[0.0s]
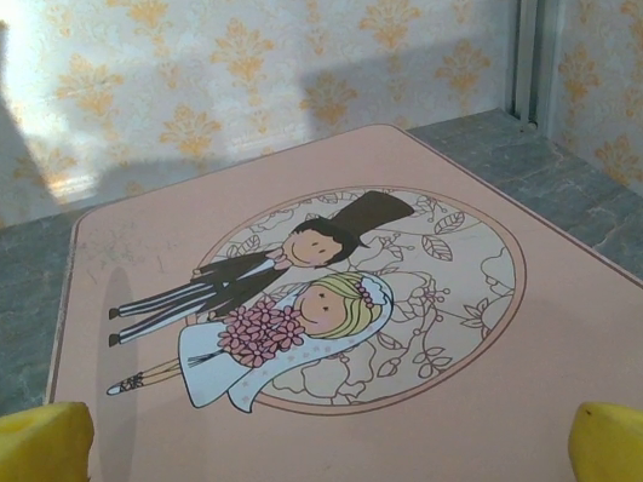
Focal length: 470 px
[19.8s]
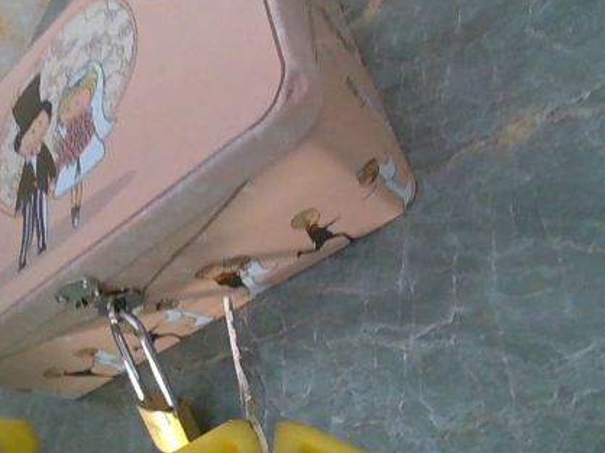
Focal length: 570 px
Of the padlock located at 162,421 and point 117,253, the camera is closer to point 117,253.
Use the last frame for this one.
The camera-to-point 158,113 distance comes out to 21.0 centimeters.
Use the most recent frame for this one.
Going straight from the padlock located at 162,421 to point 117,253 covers 8.1 centimeters.
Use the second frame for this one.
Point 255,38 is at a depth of 18.8 centimeters.
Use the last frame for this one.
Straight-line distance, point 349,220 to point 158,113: 8.4 centimeters.
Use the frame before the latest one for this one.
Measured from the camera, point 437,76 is 48.9 centimeters away.
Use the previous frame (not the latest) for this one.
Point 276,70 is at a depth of 45.8 centimeters.
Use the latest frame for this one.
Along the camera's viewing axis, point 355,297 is 23.2 centimeters out.
